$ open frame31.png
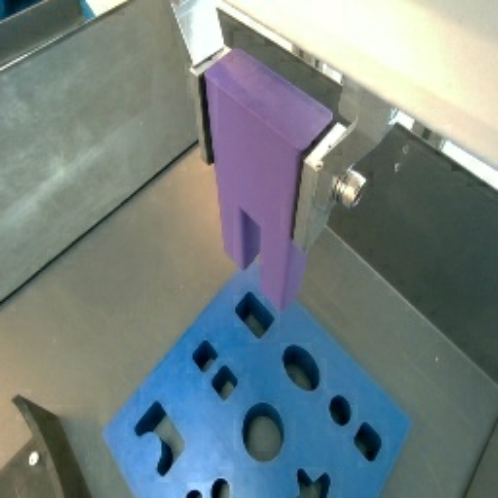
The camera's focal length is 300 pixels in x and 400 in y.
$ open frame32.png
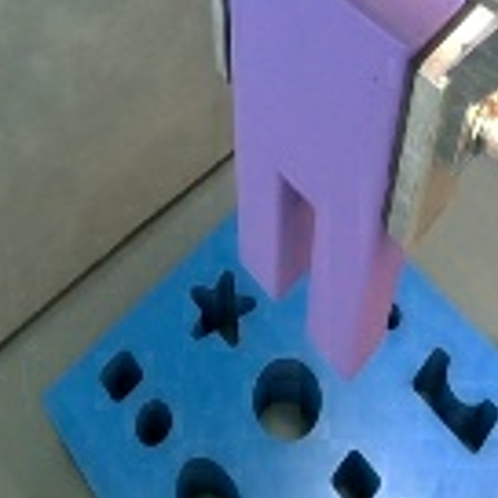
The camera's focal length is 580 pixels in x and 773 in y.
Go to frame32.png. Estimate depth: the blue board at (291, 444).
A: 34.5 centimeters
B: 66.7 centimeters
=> A
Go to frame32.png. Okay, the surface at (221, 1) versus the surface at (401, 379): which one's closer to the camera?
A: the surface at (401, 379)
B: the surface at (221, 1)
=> B
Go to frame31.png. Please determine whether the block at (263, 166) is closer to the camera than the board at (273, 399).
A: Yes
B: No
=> A
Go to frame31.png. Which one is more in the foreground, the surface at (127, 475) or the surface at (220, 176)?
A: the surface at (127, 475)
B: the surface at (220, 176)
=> B
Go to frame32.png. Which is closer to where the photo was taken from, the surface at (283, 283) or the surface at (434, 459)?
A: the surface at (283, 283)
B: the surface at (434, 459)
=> A
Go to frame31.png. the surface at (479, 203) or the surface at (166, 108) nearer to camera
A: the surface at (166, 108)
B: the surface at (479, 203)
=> B
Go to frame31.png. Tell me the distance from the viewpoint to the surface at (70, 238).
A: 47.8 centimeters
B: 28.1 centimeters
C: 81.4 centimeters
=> A
